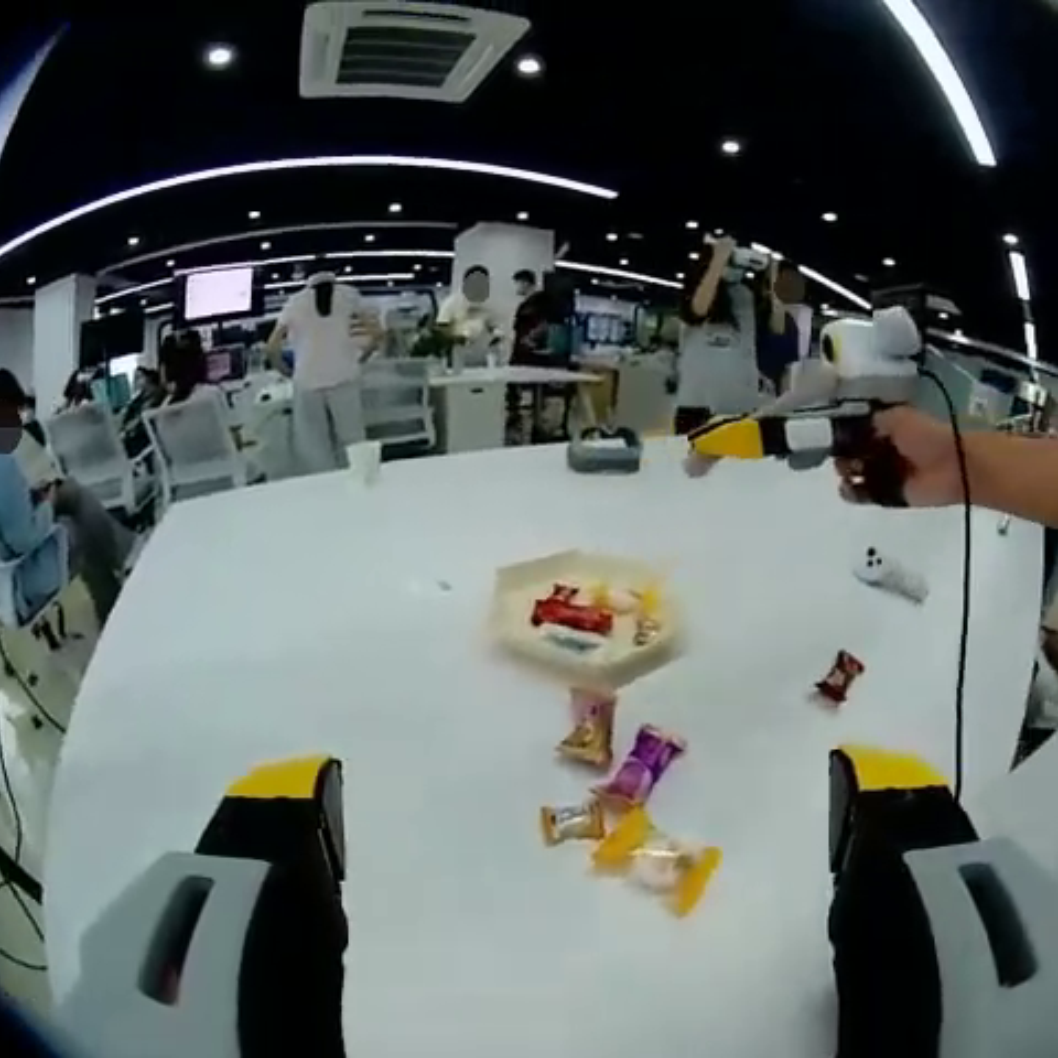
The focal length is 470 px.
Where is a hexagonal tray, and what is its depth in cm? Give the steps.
Location: (523, 583)
Endpoints: (492, 604), (679, 635)
Apparent size = sqrt((679 - 492)**2 + (635 - 604)**2) = 190 px
Actual size ~ 19.7 cm
Distance = focal length * actual size / apparent size = 470 * 19.7 / 190 = 48.7 cm
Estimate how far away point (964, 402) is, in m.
4.045
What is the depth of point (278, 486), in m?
0.834
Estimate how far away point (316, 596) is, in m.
0.498
